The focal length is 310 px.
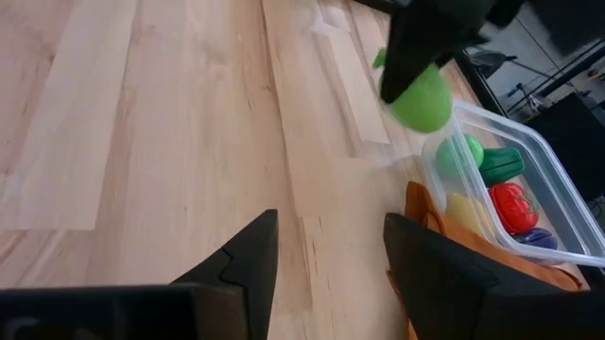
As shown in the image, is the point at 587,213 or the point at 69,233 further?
the point at 587,213

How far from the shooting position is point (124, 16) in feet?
0.937

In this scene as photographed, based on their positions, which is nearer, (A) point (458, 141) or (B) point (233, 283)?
(B) point (233, 283)

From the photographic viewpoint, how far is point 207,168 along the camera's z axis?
241 millimetres

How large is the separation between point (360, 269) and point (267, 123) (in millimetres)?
155

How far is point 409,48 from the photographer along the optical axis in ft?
0.708

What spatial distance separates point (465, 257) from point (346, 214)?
203 mm

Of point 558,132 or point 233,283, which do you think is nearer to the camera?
point 233,283

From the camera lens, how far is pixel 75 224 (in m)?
0.183

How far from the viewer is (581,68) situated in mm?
2859

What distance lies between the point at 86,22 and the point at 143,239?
20.5 centimetres

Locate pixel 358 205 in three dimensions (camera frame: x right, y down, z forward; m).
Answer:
(0.054, 0.030, 0.287)

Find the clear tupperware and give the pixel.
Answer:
[511, 175]

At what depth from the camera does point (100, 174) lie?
0.204 m

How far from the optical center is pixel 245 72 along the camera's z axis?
316 millimetres

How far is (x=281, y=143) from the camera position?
286 mm

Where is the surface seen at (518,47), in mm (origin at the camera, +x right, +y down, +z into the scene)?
(2434, -1400, 3393)
